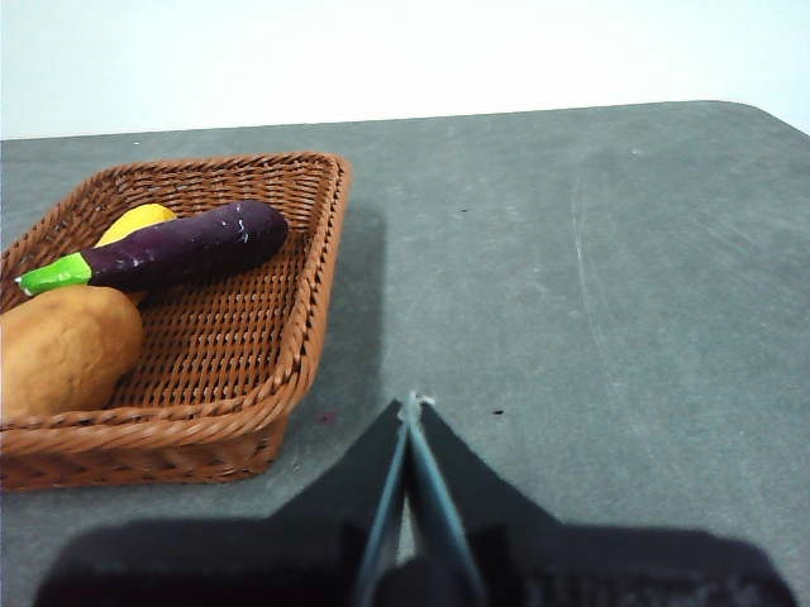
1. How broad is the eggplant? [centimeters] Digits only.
3.5
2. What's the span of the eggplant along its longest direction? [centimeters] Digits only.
16.4
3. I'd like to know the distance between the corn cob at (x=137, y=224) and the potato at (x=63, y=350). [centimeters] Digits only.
13.4
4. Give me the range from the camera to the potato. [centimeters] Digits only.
25.7
